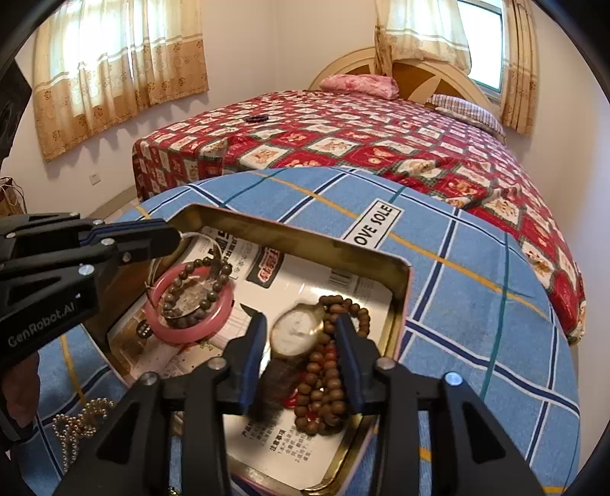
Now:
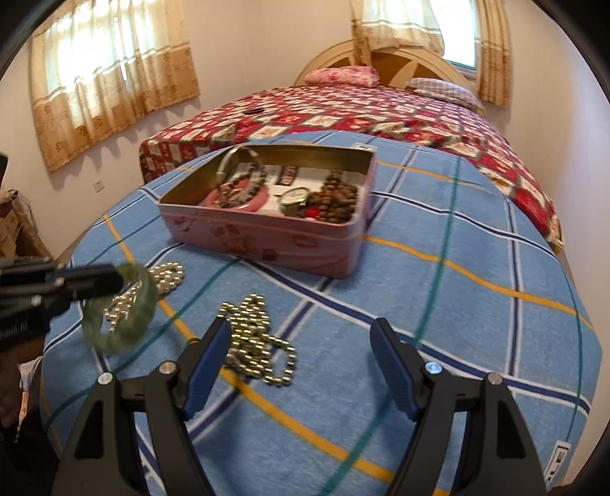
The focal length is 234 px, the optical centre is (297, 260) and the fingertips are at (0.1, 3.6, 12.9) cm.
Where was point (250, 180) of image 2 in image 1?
[210, 269]
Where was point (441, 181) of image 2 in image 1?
[487, 292]
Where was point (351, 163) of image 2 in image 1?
[370, 267]
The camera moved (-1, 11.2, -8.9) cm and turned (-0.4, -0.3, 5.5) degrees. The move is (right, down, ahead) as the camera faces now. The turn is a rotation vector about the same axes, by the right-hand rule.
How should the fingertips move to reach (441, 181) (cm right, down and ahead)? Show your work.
In image 1: (487, 292)
Lens distortion: too large to triangulate
Estimated depth: about 24.7 cm
Right of the camera: about 18.5 cm
Down from the camera: about -10.2 cm
Offset = (right, down, depth) - fingertips = (18.5, -10.2, 24.7) - (0.1, 3.6, 12.9) = (18.4, -13.8, 11.8) cm
Between the fingers? no
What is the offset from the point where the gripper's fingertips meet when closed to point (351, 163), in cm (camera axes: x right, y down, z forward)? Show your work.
In image 1: (370, 267)
Lens distortion: too large to triangulate
Estimated depth: about 25.2 cm
Right of the camera: about 6.2 cm
Down from the camera: about -11.3 cm
Offset = (right, down, depth) - fingertips = (6.2, -11.3, 25.2) - (0.1, 3.6, 12.9) = (6.1, -14.9, 12.3) cm
Between the fingers? no
